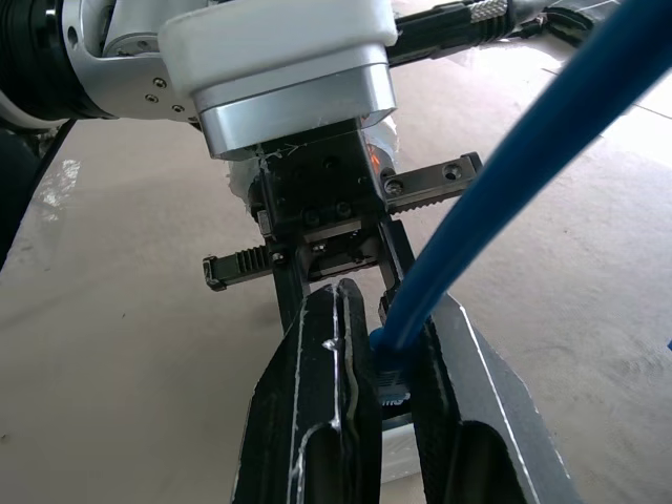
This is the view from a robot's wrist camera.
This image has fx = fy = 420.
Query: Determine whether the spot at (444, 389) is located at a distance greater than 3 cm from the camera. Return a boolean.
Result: true
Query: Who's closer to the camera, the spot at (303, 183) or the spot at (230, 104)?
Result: I'd say the spot at (230, 104).
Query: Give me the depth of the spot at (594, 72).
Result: Roughly 3.9 cm from the viewpoint.
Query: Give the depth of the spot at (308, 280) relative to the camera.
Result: Estimated at 14.9 cm.
